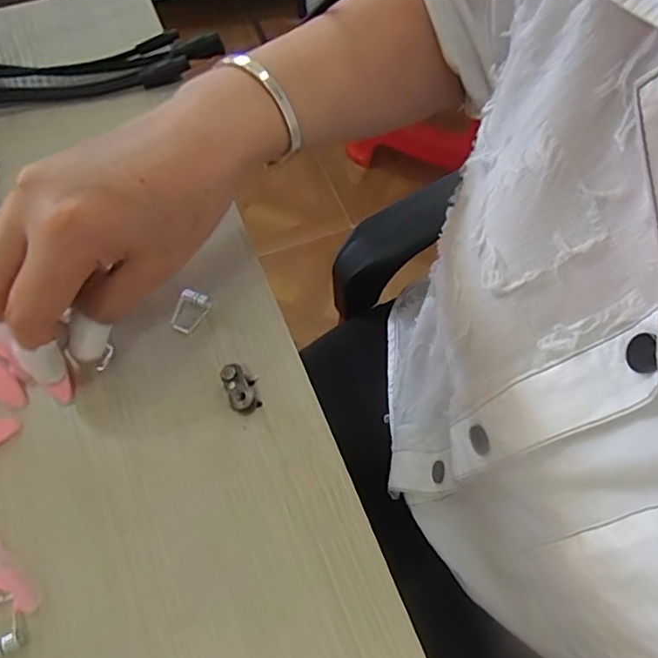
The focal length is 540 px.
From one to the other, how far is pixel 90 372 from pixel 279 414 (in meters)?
0.098

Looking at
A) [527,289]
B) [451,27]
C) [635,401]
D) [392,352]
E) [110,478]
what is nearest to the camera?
[635,401]

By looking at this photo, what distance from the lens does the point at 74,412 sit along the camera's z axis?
0.272 metres

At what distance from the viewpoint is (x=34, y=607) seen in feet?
0.742

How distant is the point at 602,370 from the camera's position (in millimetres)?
200

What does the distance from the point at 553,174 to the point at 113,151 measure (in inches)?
6.87

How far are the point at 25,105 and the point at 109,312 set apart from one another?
0.652 feet

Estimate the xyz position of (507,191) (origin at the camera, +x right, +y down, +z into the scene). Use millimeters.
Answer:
(72, -55, 219)

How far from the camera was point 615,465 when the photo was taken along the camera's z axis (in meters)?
0.192

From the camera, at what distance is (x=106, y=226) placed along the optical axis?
21.7 cm

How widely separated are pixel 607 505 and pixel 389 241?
0.305 metres

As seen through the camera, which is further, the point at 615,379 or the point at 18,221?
the point at 18,221

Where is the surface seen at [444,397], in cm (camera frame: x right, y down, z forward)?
(7.8, 4.6, 35.9)

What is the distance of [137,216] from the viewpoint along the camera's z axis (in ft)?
0.731

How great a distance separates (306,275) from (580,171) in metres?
0.954

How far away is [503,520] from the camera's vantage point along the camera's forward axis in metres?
0.257

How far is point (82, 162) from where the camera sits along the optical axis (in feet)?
0.745

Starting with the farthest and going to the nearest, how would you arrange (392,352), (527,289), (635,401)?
(392,352) > (527,289) > (635,401)

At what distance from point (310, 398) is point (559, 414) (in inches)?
4.68

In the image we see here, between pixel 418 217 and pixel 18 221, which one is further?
pixel 418 217

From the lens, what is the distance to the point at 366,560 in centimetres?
23.4

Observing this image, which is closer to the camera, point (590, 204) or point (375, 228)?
point (590, 204)

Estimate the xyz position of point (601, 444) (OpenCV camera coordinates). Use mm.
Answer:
(103, 44, 197)
